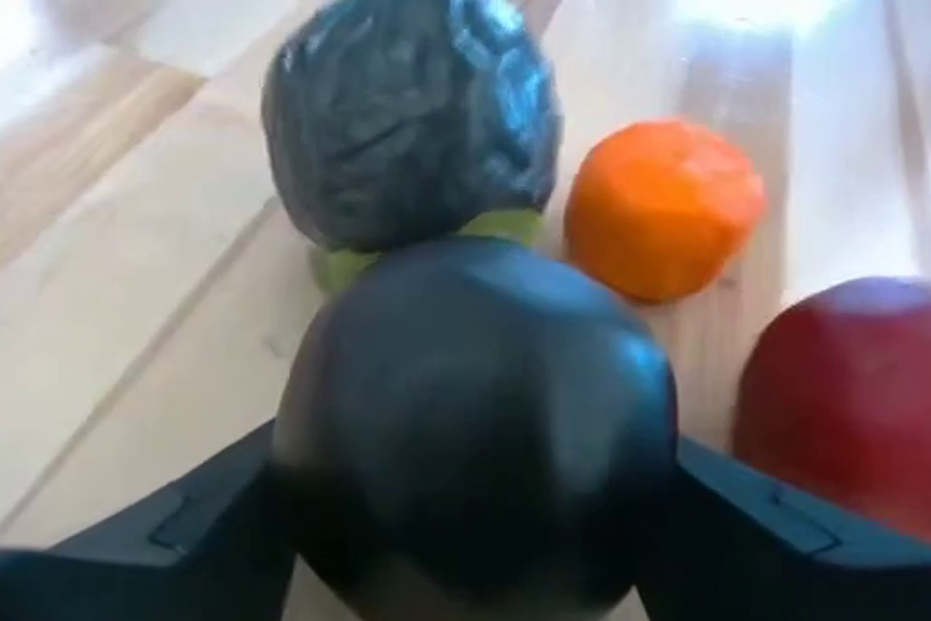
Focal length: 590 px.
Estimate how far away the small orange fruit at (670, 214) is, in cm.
13.5
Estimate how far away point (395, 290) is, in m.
0.077
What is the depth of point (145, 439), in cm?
11.6
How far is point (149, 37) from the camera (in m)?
0.194
